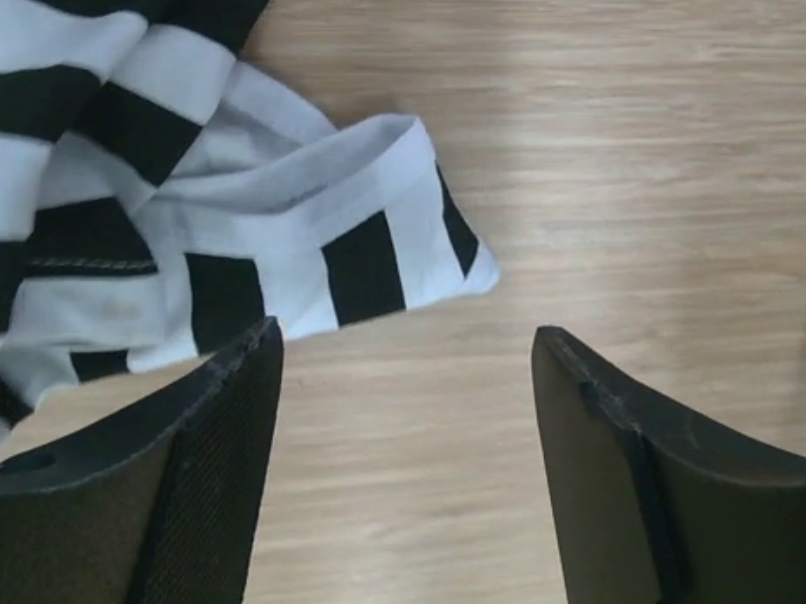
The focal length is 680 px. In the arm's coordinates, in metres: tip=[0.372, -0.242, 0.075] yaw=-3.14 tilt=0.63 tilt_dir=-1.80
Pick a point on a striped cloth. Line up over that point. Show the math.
Striped cloth: pixel (99, 193)
Spot straight below the gripper: (387, 279)
Gap right in the picture ≈ -0.068 m
Gap up in the picture ≈ 0.028 m
Picture right, in the arm's axes = (cos(yaw), sin(yaw)) = (cos(-3.14), sin(-3.14)) = (-1.000, -0.002)
Picture up, in the arm's axes = (-sin(yaw), cos(yaw)) = (0.002, -1.000)
Move = gap right * picture right + gap up * picture up = -0.068 * (-1.000, -0.002) + 0.028 * (0.002, -1.000) = (0.068, -0.028) m
New position = tip + move = (0.372, -0.242) + (0.068, -0.028) = (0.440, -0.270) m
Length of the move = sqrt(0.068^2 + (-0.028)^2) = 0.074 m
Lined up already (within 0.02 m)? 0.074 >= 0.02, so no
